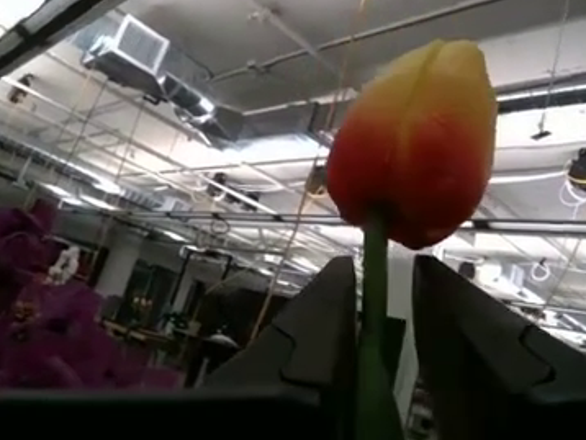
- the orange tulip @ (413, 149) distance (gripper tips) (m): 0.028
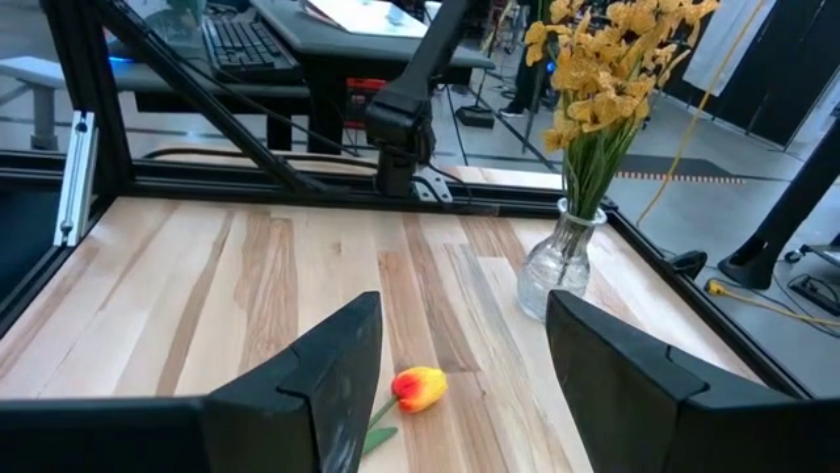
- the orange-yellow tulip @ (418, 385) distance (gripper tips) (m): 0.264
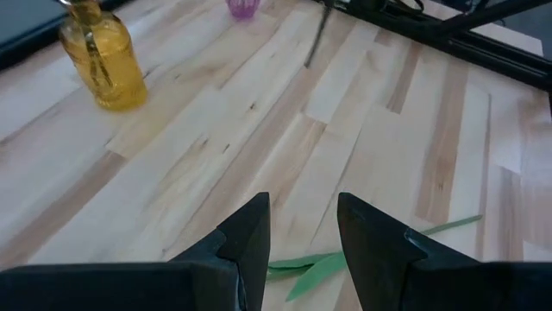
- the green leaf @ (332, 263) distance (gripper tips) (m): 0.191
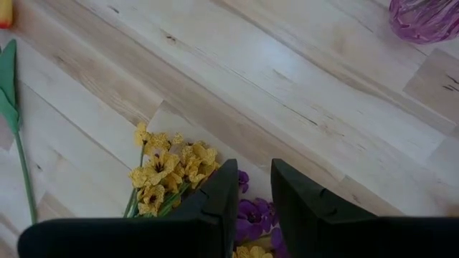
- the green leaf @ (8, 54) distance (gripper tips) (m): 0.358
